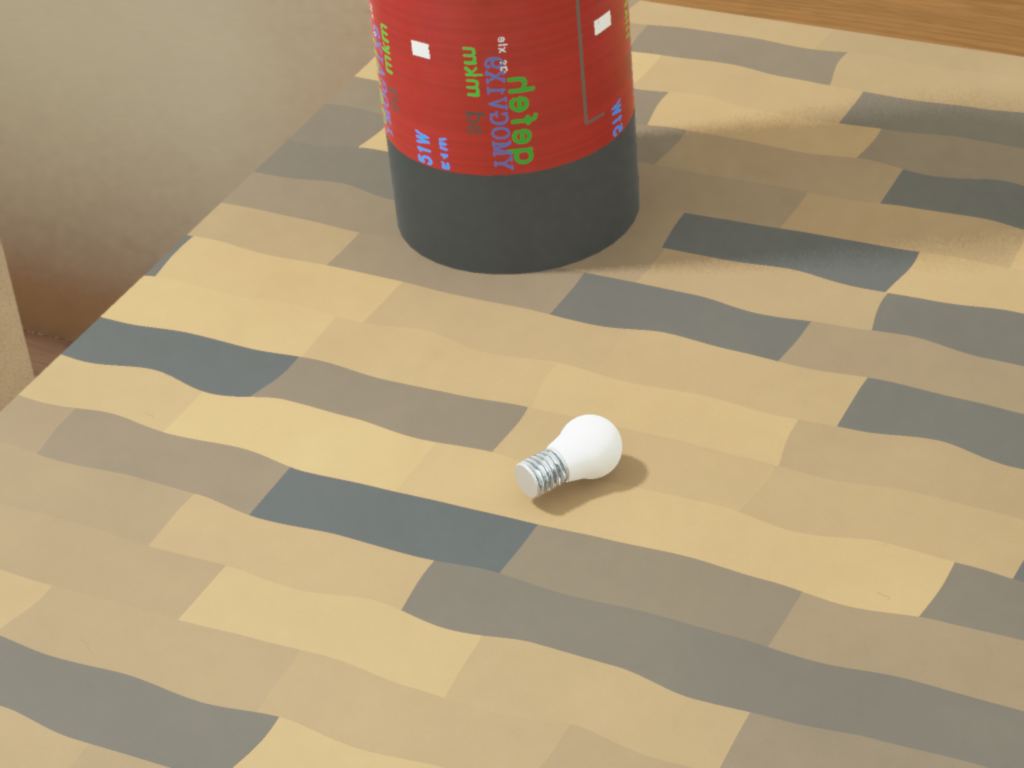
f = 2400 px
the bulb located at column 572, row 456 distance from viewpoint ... 721 mm.
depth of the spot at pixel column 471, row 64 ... 784 mm.
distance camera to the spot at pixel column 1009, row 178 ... 855 mm.
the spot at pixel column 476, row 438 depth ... 756 mm.
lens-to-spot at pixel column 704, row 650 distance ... 667 mm.
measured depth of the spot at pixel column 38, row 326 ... 2445 mm.
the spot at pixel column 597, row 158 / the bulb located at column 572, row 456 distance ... 138 mm.
